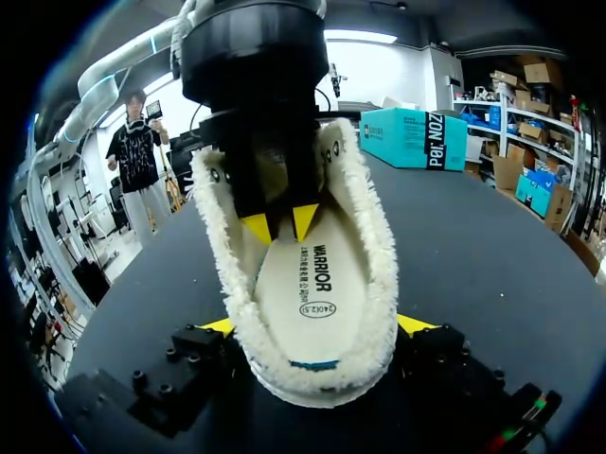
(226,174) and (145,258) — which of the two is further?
(145,258)

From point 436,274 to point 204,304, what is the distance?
0.183 m

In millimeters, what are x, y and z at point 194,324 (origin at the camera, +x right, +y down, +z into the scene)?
(-87, 60, 114)

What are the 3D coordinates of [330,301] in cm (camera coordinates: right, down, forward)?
(0.7, 2.9, 9.4)

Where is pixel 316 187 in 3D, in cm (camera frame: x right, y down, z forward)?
(0.1, -4.0, 14.6)

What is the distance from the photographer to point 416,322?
8.8 centimetres

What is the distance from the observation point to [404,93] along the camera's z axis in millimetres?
2425

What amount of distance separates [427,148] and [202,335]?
51.1 cm

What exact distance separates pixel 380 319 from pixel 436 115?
0.488 metres

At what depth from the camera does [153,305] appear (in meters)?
0.127

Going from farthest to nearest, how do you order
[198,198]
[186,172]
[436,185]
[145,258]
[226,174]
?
[186,172] → [436,185] → [145,258] → [226,174] → [198,198]

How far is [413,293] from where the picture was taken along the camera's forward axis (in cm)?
12.5

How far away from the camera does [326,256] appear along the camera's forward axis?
126 mm

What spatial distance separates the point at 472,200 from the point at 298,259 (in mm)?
310

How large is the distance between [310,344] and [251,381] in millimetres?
45

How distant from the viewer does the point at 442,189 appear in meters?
0.296

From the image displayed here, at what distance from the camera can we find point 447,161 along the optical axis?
0.395m

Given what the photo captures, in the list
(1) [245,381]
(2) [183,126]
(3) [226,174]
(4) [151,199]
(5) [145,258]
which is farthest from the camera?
(2) [183,126]

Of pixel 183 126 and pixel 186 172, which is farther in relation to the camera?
pixel 183 126

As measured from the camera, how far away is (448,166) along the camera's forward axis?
403 millimetres

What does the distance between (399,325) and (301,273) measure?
2.43 inches

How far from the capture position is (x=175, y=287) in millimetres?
148

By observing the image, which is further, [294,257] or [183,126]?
[183,126]
